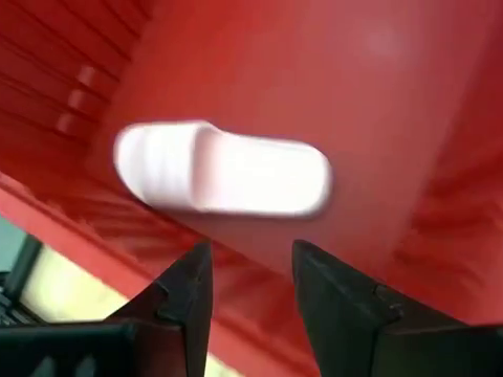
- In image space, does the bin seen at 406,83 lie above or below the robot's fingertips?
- In the 2D image, the bin seen at 406,83 is above the robot's fingertips.
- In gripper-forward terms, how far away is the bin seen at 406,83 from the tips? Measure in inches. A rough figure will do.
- 11 inches along the approach axis.
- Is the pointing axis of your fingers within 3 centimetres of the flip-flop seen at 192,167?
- no
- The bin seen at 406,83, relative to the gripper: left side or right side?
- Right!
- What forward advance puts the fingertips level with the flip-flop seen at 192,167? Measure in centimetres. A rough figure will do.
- Something like 25 centimetres.
